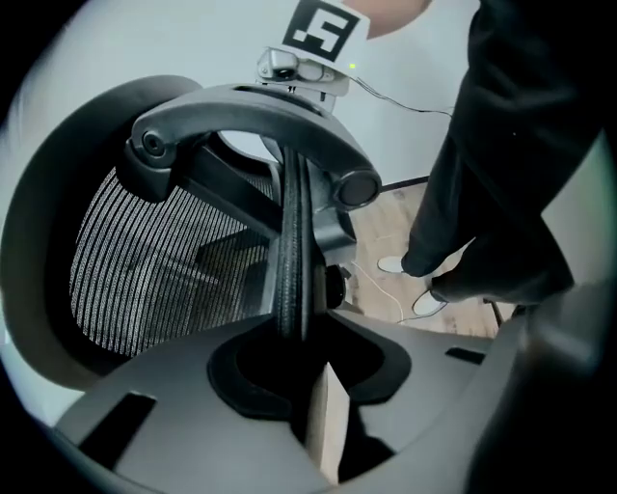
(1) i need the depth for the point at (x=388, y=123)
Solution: ~82.3 cm.
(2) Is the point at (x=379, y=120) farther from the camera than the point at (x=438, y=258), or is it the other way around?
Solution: The point at (x=379, y=120).
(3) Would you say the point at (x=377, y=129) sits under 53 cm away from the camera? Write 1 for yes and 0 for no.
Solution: 0
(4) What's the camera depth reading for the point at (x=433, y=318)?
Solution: ~73.1 cm.
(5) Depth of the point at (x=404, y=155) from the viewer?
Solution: ~101.7 cm.
